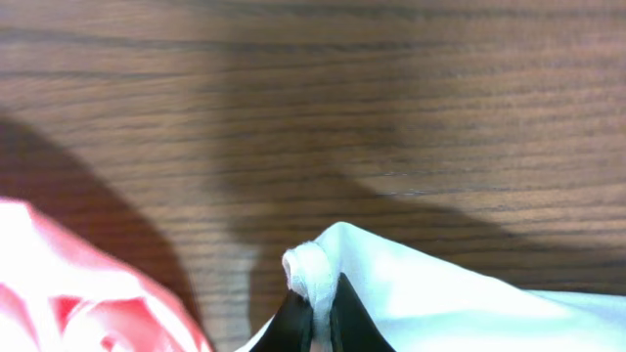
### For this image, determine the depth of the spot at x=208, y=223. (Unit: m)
0.126 metres

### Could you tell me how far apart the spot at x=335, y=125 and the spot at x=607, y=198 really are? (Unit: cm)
10.6 centimetres

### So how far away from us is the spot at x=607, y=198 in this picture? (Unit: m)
0.118 metres

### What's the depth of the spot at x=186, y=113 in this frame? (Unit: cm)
12.1 centimetres

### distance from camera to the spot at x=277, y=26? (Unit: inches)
4.5 inches

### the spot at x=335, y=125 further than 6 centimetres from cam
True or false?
True

